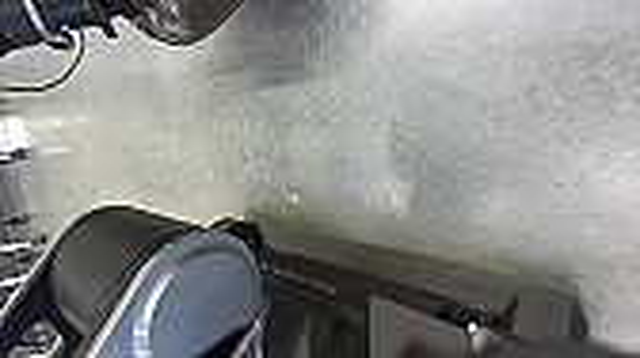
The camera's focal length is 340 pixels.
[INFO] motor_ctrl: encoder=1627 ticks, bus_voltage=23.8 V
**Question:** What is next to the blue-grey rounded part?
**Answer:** A black rounded part is next to it, on its left.

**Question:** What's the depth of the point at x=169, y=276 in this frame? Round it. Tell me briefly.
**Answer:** 10 inches from the camera.

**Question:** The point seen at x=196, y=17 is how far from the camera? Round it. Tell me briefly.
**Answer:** Somewhere near 20 inches.

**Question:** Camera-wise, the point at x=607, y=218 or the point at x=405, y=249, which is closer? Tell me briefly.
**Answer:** The point at x=607, y=218 is nearer the lens.

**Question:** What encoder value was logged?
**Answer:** The logged encoder value was 1627 ticks.

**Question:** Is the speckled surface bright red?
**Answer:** No, it's grey.

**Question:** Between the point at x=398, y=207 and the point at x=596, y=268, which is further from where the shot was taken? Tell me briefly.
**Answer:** The point at x=398, y=207 is farther.

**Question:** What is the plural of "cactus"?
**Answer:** Cacti or cactuses.

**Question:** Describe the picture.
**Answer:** A blurry close view of a speckled grey surface, with dark machine-like parts along the bottom and at the top left.

